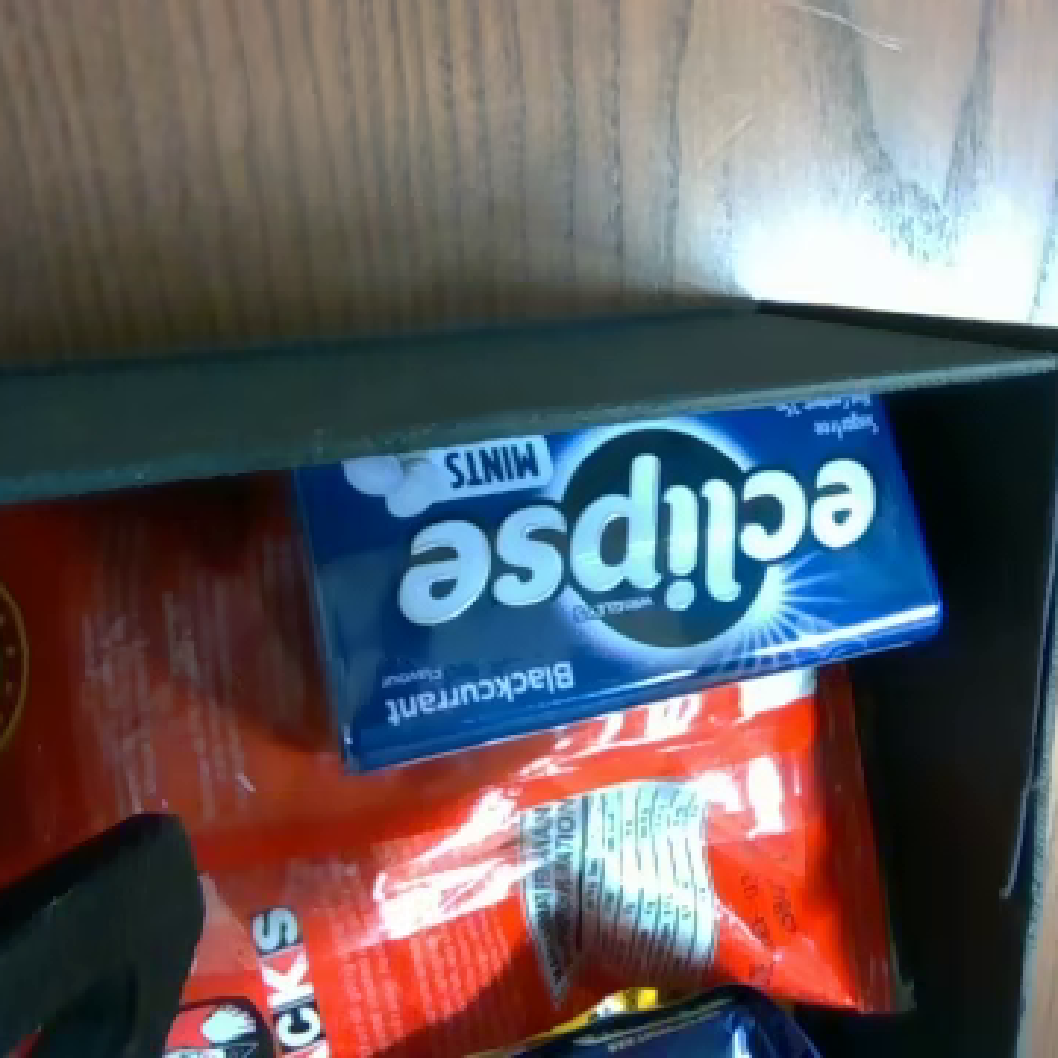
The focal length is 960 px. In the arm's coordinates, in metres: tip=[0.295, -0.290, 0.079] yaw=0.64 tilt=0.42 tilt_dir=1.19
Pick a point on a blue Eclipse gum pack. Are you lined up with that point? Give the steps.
Blue Eclipse gum pack: at (571, 574)
Going straight down, the gripper lands at: (524, 717)
Gap right in the picture ~ 0.003 m
Gap up in the picture ~ 0.023 m
Picture right, in the arm's axes = (cos(yaw), sin(yaw)) = (cos(0.64), sin(0.64)) = (0.802, 0.597)
Picture up, in the arm's axes = (-sin(yaw), cos(yaw)) = (-0.597, 0.802)
Move = gap right * picture right + gap up * picture up = 0.003 * (0.802, 0.597) + 0.023 * (-0.597, 0.802) = (-0.011, 0.020) m
Target = tip + move = (0.295, -0.290) + (-0.011, 0.020) = (0.284, -0.270) m
Length of the move = sqrt((-0.011)**2 + 0.020**2) = 0.023 m
Lined up (within 0.02 m)? 0.023 >= 0.02, so no
